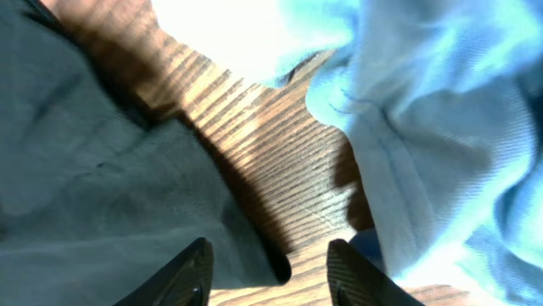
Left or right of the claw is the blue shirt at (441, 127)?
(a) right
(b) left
(a)
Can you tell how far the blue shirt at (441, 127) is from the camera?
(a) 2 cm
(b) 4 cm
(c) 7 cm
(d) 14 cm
(c)
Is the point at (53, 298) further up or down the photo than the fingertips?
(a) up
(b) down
(b)
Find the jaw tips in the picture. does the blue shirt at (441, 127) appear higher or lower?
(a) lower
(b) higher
(b)
